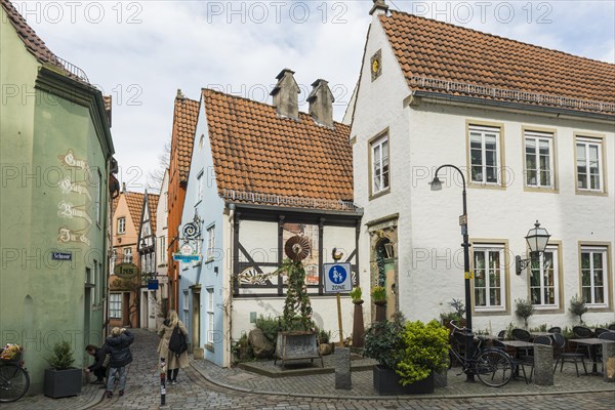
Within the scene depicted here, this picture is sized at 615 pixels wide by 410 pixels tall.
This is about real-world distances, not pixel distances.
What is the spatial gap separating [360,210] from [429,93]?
4501mm

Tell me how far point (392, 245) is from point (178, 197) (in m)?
11.8

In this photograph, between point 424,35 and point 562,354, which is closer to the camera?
point 562,354

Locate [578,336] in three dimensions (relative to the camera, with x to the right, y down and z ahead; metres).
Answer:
(6.79, 3.30, 15.39)

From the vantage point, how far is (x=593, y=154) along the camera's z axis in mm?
17062

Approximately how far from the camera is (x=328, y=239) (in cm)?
1808

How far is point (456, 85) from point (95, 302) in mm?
11367

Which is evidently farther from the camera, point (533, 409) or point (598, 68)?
point (598, 68)

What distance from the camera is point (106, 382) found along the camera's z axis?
13008 mm

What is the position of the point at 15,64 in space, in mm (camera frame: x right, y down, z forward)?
(-6129, -2962, 12914)

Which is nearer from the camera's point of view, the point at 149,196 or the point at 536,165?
the point at 536,165

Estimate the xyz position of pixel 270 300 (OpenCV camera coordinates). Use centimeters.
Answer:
(-103, 264, 1691)

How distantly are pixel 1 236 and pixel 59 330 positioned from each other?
89.4 inches

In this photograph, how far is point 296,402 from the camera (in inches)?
440

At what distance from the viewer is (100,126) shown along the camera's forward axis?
16.3m

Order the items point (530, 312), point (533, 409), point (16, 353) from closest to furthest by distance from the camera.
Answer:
point (533, 409) < point (16, 353) < point (530, 312)

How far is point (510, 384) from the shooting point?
1218cm

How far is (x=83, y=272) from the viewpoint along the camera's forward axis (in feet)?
44.0

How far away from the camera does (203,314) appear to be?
1928 centimetres

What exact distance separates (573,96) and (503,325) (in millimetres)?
6927

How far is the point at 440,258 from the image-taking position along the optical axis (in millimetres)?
15211

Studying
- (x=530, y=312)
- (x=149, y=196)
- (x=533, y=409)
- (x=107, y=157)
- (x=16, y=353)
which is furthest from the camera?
(x=149, y=196)

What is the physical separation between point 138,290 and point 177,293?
14.8m
